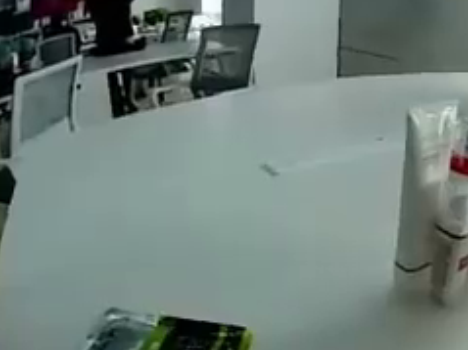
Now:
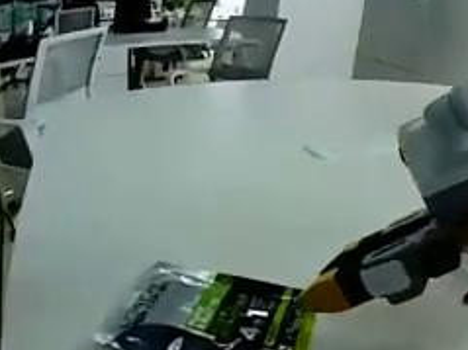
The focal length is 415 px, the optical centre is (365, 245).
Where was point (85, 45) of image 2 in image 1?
[61, 77]
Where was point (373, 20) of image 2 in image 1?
[352, 13]
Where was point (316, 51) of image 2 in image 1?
[297, 51]
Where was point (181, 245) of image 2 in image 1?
[136, 284]
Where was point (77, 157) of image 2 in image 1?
[46, 203]
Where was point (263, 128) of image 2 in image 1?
[223, 148]
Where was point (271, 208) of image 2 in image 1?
[219, 238]
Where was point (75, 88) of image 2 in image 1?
[57, 121]
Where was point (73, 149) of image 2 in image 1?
[43, 194]
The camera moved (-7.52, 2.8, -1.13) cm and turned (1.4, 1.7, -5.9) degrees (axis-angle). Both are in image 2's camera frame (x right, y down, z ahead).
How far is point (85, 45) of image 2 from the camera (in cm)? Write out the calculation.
Same point in image 1: (61, 77)
Lens distortion: too large to triangulate
Depth by eye ≈ 128.1 cm
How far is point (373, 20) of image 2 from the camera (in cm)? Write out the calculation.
Same point in image 1: (352, 13)
Lens distortion: too large to triangulate
Depth by eye ≈ 347.1 cm
